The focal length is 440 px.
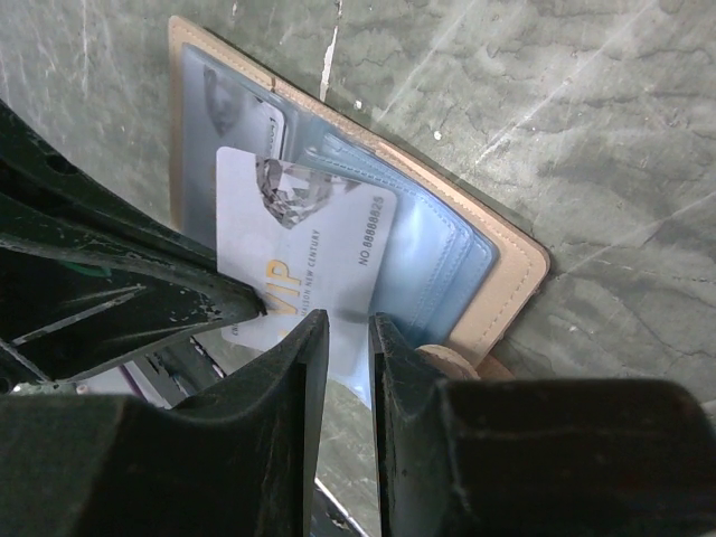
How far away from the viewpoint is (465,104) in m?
0.11

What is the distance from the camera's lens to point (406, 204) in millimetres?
131

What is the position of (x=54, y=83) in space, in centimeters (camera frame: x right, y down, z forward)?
(-21.4, -12.5, 29.8)

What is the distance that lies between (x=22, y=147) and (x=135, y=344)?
0.248 ft

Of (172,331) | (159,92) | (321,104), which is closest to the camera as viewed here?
(321,104)

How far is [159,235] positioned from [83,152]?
8.64 inches

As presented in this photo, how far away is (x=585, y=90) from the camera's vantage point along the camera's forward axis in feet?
0.30

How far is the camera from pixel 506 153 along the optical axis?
0.11 meters

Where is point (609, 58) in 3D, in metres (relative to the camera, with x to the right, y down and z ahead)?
(0.048, -0.041, 0.086)

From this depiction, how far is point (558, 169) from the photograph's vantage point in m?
0.10

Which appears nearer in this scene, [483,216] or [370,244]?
[483,216]

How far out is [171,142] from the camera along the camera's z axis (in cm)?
20.4

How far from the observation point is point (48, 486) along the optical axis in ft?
0.10

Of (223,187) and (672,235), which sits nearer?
(672,235)

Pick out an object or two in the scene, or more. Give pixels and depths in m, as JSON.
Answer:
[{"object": "silver card", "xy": [303, 239], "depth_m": 0.147}, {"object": "card holder", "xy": [503, 263], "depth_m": 0.114}]

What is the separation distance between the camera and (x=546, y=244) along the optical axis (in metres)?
0.11

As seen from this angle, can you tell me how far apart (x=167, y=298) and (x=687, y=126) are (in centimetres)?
15.1

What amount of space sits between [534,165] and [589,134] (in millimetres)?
13
